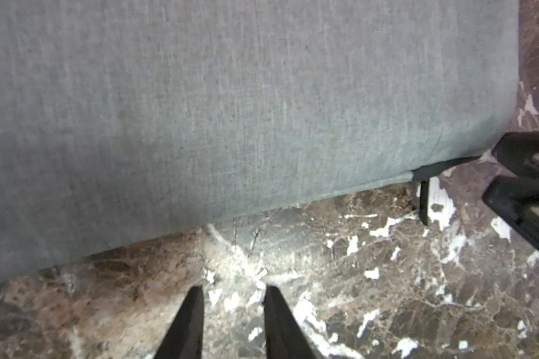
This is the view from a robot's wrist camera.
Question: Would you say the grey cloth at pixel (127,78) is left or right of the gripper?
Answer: Left.

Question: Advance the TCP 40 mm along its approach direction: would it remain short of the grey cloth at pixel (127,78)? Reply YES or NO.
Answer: NO.

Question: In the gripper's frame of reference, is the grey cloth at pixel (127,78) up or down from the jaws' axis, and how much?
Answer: Up: 69 mm.

